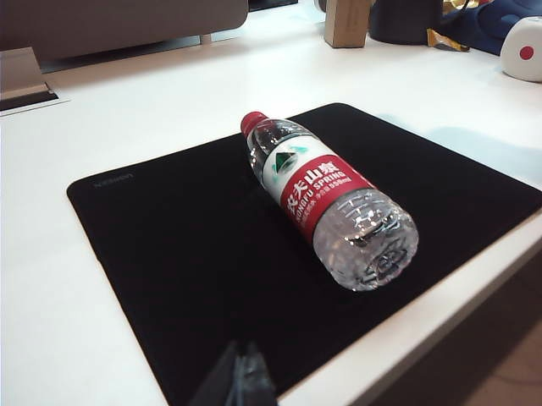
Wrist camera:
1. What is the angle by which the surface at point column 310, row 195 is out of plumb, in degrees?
44
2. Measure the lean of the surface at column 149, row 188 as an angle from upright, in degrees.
89
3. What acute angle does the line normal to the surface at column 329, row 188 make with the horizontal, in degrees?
65
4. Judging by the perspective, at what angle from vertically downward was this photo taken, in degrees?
54
